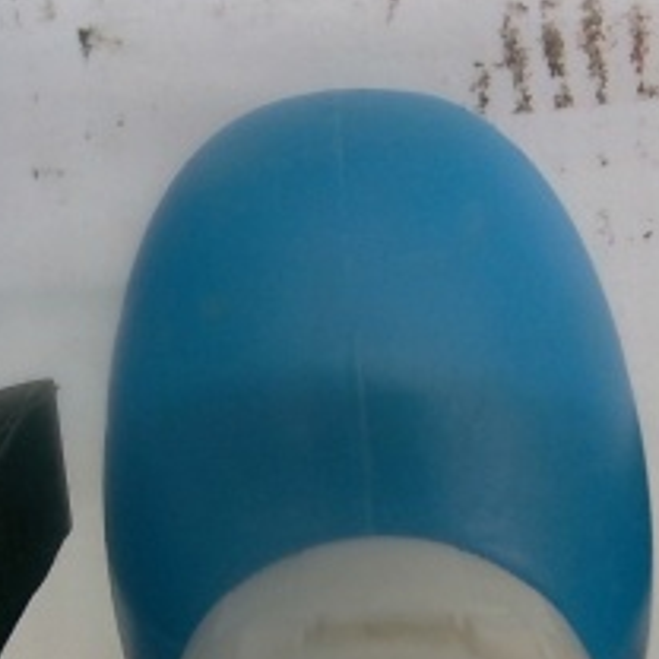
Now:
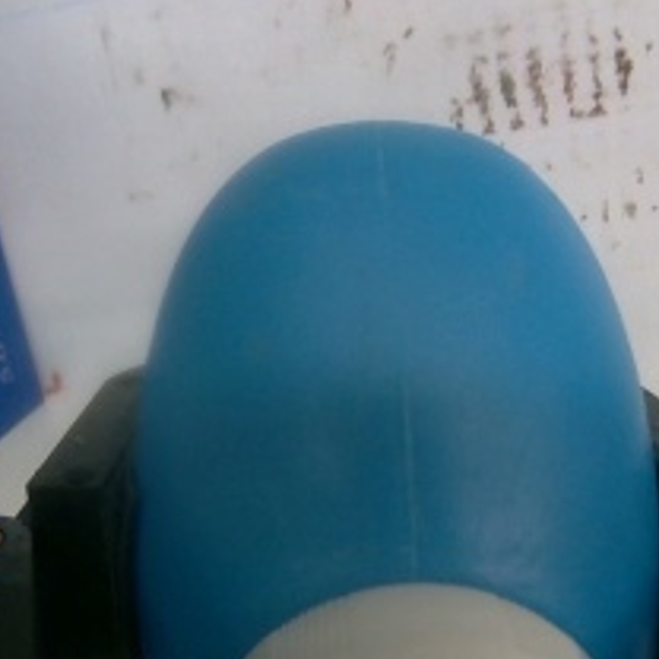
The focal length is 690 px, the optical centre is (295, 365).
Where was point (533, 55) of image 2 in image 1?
[592, 5]
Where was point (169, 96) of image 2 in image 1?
[89, 38]
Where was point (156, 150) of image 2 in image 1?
[71, 111]
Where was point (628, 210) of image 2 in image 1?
out of view
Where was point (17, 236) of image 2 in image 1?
out of view
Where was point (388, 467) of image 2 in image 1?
moved
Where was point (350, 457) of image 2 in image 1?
moved
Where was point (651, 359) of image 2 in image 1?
out of view
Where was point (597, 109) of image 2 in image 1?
out of view
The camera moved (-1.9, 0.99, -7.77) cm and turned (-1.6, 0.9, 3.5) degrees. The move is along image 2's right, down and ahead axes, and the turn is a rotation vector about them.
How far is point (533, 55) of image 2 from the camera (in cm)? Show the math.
Match in image 1: (592, 5)
Lens distortion: small
Without the rotation = (592, 5) rotated by (1.6, -0.9, -3.5) degrees = (560, -35)
Shift in y = -35 - 55 = -90 px
Pixels from centre = -35 - 365 = -400 px
Depth = (focal length * move down - pixels from centre * move ahead) / shift = (690 * 0.99 - (-400) * (-7.77)) / (-90) = (683.1 - 3108) / (-90) = -2424.9 / (-90) = 26.9 cm
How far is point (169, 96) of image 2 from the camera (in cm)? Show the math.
Match in image 1: (89, 38)
Lens distortion: small
Without the rotation = (89, 38) rotated by (1.6, -0.9, -3.5) degrees = (54, 26)
Shift in x = 54 - 169 = -115 px
Pixels from centre = 54 - 295 = -241 px
Depth = (focal length * move right - pixels from centre * move ahead) / shift = (690 * (-1.9) - (-241) * (-7.77)) / (-115) = (-1311 - 1872.57) / (-115) = -3183.57 / (-115) = 27.7 cm
